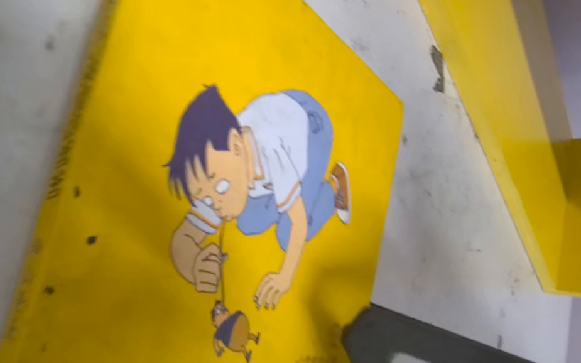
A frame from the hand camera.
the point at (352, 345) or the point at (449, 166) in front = the point at (352, 345)
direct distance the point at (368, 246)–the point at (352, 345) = 6 cm
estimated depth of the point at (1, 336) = 8 cm
